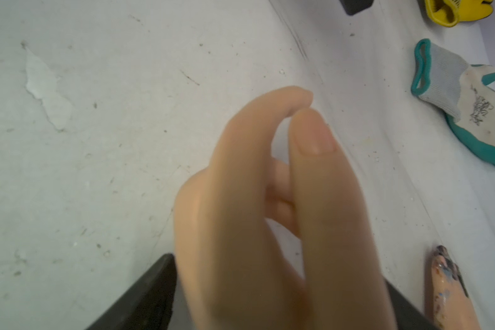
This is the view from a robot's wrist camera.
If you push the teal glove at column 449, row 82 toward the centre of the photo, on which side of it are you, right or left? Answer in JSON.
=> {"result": "right"}
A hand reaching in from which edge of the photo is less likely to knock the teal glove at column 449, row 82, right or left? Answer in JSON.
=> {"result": "left"}
